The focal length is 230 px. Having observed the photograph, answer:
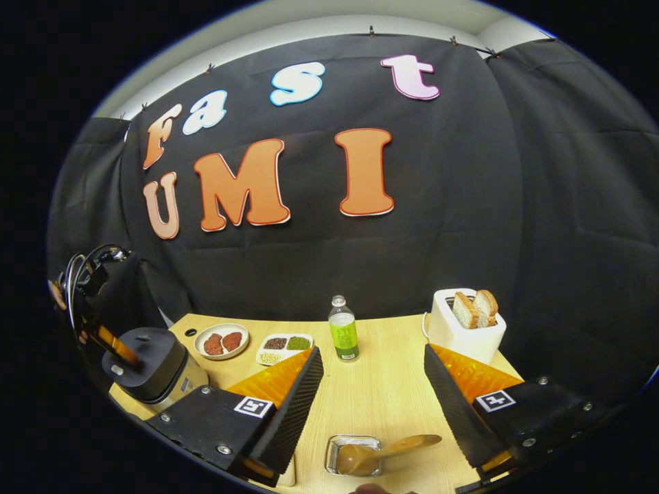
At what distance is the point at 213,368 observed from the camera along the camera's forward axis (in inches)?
18.79

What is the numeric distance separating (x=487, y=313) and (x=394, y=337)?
29.5 centimetres

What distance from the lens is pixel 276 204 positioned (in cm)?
65.2

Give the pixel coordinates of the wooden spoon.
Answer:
[379, 453]

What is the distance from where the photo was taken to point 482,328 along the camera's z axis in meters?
0.30

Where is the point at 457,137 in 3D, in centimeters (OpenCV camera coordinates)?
(38.5, -40.3, 52.5)

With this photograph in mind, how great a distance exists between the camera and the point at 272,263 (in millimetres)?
710

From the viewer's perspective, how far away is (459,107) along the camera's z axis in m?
0.49

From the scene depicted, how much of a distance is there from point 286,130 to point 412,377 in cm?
83.3

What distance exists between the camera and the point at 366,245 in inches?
25.75

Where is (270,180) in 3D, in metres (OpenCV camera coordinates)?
(-0.189, -0.228, 0.633)

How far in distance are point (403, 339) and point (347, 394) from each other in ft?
0.81

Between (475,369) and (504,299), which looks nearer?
(475,369)

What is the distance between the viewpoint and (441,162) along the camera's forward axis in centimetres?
55.6

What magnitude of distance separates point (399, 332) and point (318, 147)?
66.4 cm

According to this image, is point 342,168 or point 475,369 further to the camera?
point 342,168

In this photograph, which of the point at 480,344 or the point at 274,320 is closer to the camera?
the point at 480,344

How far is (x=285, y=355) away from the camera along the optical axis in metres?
0.52
